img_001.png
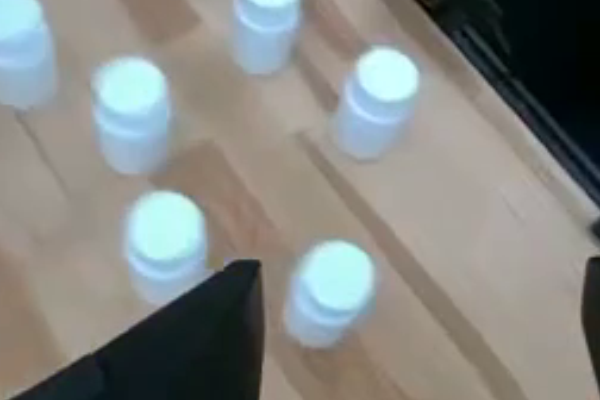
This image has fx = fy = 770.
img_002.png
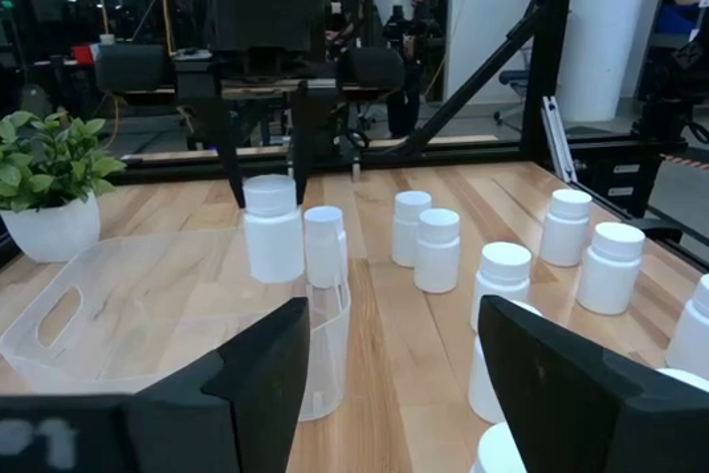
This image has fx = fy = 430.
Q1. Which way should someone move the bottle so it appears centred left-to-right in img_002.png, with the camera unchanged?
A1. left

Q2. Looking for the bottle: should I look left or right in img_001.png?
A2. left

